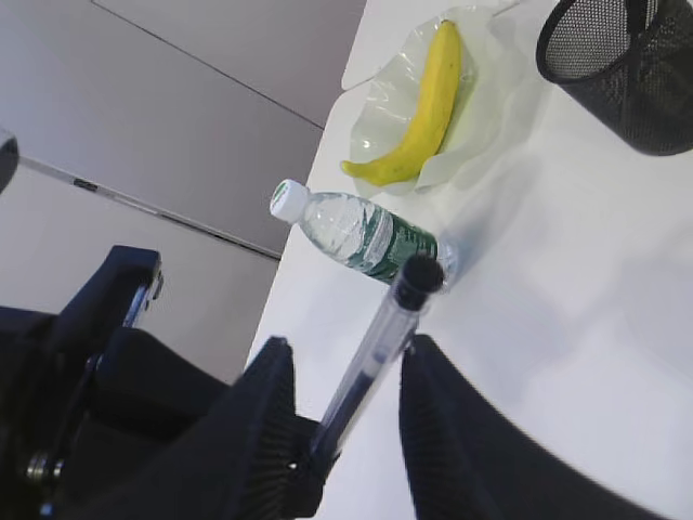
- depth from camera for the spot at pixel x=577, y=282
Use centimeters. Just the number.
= 38
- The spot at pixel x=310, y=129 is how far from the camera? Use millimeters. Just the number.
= 1447
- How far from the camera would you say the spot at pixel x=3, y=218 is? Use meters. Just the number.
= 1.07
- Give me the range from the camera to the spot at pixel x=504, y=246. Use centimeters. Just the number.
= 45
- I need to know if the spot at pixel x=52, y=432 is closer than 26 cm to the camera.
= yes
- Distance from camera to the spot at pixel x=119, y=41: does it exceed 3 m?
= no
